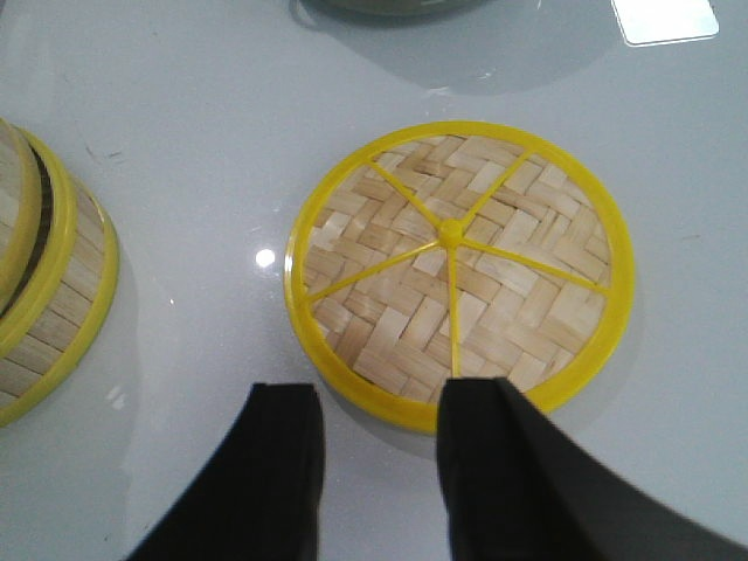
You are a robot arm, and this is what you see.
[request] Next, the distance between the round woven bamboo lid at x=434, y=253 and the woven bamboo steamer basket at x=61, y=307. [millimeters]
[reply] 230 mm
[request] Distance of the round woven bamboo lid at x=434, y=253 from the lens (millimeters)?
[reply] 348 mm
